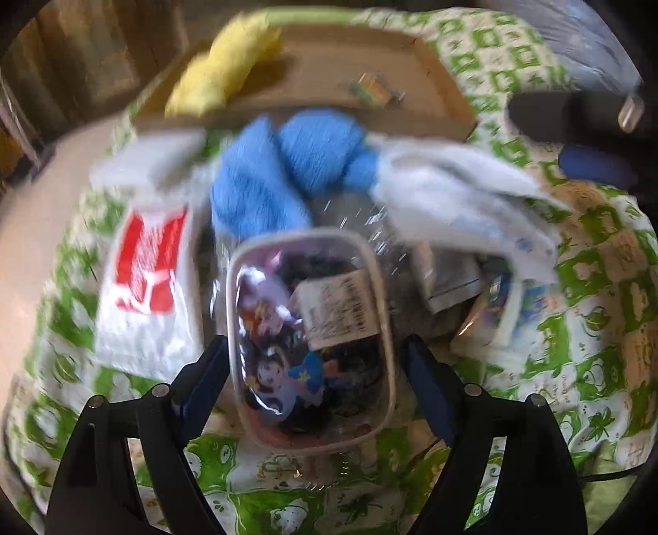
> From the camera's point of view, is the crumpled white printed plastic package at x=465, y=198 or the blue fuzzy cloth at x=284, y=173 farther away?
The blue fuzzy cloth, it's more distant.
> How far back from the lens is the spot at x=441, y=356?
Its depth is about 0.13 m.
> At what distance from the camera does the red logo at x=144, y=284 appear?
The red logo at x=144, y=284 sits about 0.12 m away.
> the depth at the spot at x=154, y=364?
Roughly 0.12 m.
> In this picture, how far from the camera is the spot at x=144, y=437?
Close to 0.05 m.
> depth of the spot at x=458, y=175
Depth: 0.11 m.
